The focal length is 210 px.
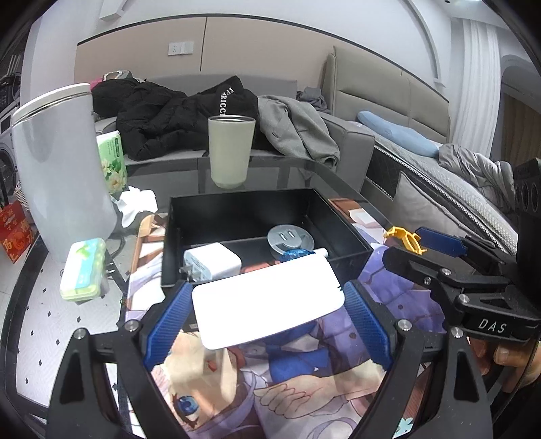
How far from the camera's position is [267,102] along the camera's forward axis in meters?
0.77

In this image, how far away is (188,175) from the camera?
1.386ft

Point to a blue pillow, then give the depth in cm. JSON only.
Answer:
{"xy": [392, 133], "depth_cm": 100.2}

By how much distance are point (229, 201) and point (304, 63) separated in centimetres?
147.7

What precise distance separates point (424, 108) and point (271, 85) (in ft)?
5.21

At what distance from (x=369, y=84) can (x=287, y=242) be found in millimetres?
1627

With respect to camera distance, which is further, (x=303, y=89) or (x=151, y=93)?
(x=303, y=89)

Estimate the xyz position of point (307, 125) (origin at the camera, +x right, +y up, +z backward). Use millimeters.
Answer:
(170, 440, -838)

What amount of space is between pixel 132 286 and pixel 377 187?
1.12 metres

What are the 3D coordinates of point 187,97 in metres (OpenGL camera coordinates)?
(-0.407, 0.632, -0.838)

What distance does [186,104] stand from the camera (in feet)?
2.56

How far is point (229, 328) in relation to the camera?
3.96 inches

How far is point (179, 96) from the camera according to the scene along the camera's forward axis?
0.92 m

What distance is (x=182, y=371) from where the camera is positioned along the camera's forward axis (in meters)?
0.13

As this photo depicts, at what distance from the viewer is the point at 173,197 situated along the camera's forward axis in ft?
0.66

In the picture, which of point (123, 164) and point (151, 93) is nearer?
point (123, 164)

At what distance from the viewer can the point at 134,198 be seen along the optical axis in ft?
0.95

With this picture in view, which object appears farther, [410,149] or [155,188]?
[410,149]
